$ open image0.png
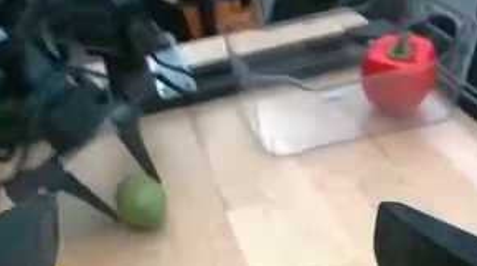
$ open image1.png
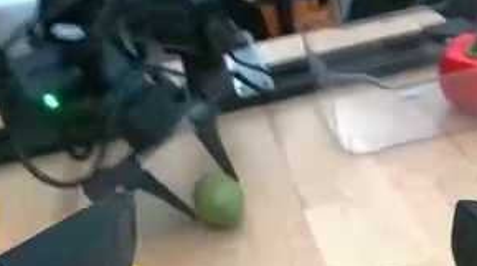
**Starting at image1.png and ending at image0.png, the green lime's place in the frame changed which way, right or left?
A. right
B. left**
B.

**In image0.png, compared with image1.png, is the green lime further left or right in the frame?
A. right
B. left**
B.

